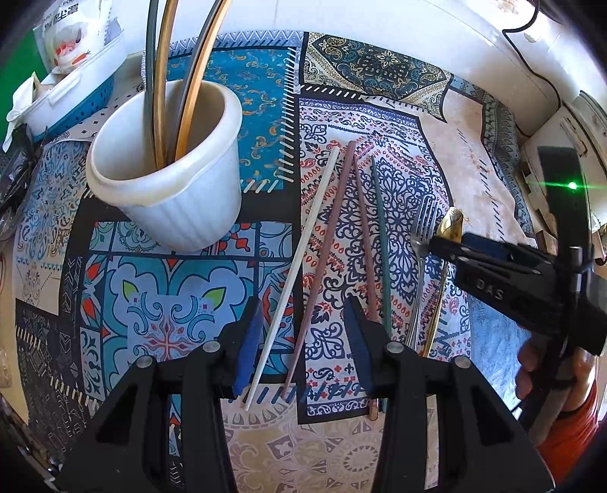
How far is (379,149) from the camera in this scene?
0.746 ft

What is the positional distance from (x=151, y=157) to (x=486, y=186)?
385 millimetres

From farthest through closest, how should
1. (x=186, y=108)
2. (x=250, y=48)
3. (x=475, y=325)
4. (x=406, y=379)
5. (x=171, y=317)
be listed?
1. (x=250, y=48)
2. (x=475, y=325)
3. (x=171, y=317)
4. (x=186, y=108)
5. (x=406, y=379)

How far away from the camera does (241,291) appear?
159 millimetres

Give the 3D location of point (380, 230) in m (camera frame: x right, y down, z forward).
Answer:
(0.065, -0.012, 0.193)

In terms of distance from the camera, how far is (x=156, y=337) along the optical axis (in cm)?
13.5

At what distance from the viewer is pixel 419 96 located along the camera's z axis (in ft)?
0.950

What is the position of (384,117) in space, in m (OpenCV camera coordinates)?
(0.102, -0.163, 0.254)

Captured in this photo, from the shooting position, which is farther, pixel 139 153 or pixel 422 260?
pixel 422 260

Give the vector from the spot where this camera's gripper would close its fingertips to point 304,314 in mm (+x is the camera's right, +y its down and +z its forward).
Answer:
(1, 14, 29)

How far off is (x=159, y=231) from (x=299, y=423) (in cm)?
15.9

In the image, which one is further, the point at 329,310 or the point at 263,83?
the point at 263,83

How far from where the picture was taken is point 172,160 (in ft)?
0.397

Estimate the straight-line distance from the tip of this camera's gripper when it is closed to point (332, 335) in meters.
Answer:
0.046

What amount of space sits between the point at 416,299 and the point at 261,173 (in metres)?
0.171

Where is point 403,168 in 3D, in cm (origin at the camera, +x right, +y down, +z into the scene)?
(10.7, -8.1, 22.5)

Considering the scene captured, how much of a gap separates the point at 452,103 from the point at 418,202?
0.256 metres

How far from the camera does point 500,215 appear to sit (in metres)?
0.238

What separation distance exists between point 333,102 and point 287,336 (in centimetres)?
26.1

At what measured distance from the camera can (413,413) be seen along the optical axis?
0.046 m

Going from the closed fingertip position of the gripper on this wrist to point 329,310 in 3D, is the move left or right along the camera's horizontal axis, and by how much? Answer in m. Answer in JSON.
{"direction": "right", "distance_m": 0.019}

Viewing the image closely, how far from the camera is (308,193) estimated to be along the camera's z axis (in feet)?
0.632

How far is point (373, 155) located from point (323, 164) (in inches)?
2.45

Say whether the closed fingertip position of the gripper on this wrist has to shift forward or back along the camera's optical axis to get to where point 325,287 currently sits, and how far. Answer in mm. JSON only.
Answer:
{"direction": "forward", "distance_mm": 39}

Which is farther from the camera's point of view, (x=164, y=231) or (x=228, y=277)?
(x=228, y=277)

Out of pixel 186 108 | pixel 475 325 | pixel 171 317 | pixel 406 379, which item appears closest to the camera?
pixel 406 379

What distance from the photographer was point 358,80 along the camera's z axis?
0.913 ft
